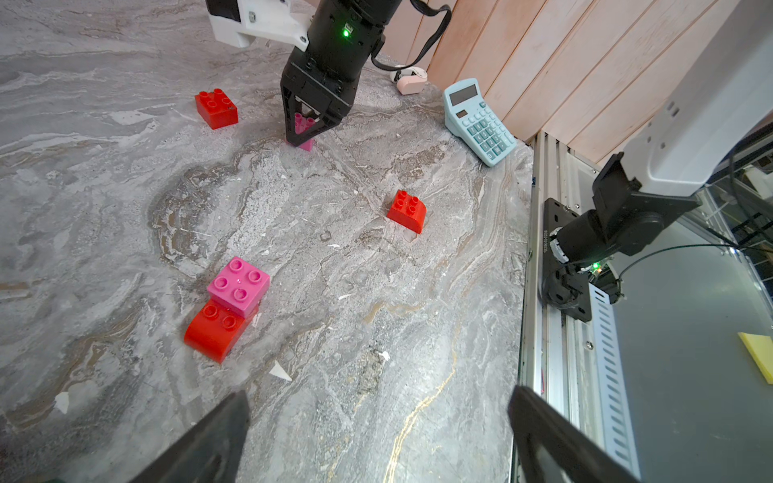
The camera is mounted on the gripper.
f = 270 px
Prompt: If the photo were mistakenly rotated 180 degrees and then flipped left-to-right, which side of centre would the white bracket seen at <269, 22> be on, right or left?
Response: left

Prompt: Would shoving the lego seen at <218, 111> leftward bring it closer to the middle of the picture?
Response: no

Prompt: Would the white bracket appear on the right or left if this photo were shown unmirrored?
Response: left

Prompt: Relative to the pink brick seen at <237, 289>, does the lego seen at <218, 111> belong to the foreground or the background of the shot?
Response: the background

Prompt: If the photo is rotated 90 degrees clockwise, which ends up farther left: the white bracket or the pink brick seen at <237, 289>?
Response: the pink brick

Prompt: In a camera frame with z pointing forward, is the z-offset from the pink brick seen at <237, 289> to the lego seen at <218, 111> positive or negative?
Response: positive

